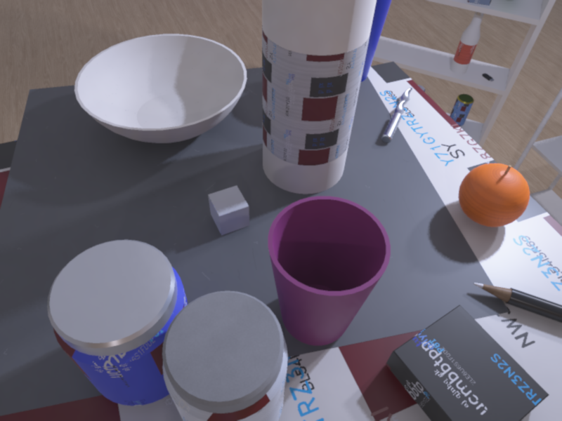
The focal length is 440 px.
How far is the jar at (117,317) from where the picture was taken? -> 25.0 cm.
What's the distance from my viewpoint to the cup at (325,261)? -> 35.6 cm.
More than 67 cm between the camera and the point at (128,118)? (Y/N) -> N.
